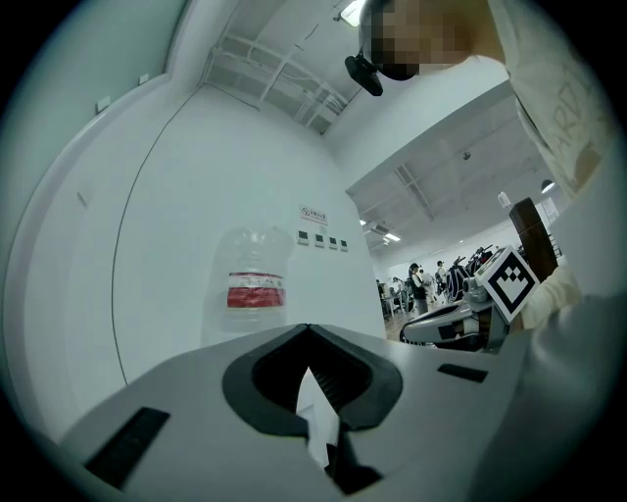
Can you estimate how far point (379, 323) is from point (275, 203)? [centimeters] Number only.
128.8

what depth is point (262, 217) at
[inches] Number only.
32.0

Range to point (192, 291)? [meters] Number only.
0.478

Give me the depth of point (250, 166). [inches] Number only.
34.8

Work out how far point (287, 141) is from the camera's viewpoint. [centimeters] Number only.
128.9

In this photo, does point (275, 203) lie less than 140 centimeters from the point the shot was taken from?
Yes.

